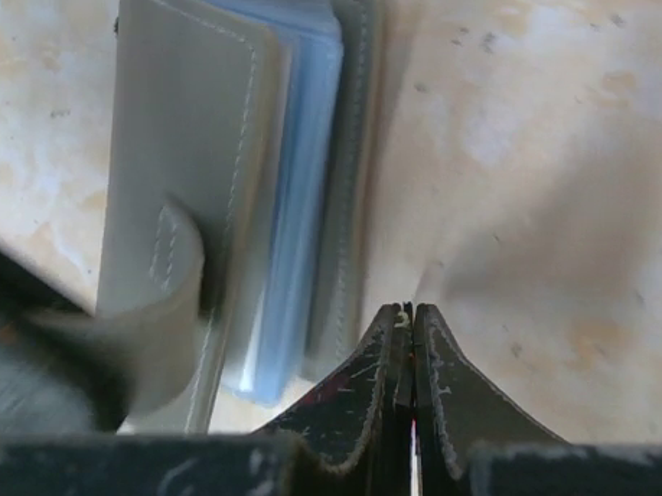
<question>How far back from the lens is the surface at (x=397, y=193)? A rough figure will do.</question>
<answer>16 centimeters</answer>
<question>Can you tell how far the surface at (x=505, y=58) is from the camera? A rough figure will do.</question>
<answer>14 centimeters</answer>
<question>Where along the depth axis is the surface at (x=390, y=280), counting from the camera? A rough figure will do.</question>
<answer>16 centimeters</answer>
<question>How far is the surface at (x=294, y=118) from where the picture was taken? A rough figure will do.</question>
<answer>14 centimeters</answer>
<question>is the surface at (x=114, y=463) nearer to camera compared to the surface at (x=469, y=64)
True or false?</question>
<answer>True</answer>
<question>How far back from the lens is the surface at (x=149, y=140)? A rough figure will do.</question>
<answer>15 centimeters</answer>
